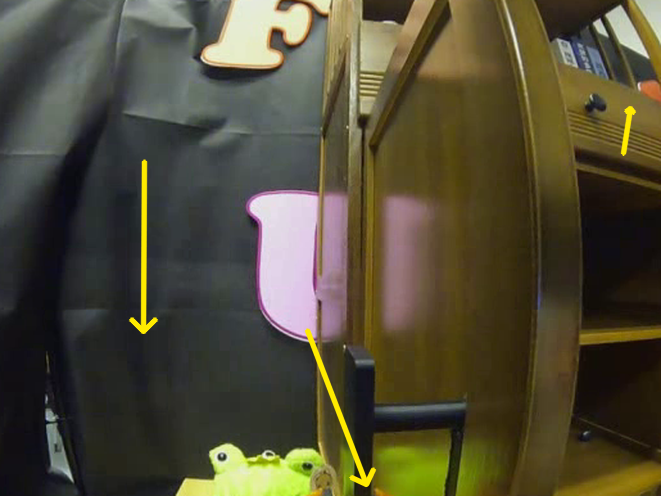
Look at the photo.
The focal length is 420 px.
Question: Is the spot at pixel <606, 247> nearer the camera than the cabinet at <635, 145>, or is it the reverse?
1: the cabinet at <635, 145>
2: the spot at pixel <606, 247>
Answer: 1

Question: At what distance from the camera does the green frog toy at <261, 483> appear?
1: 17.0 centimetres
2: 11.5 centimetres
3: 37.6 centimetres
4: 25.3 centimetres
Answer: 3

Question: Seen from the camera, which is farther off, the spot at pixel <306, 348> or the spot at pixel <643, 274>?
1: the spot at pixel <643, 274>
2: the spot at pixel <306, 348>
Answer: 2

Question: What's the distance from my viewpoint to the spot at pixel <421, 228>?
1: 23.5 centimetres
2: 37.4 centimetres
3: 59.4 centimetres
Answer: 1

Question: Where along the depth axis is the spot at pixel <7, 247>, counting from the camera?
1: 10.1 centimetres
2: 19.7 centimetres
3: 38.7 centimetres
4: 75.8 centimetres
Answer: 3

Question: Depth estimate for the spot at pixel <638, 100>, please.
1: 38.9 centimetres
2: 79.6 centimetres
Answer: 1

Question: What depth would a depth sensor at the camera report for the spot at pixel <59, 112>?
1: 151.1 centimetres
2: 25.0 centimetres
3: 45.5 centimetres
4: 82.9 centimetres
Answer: 3

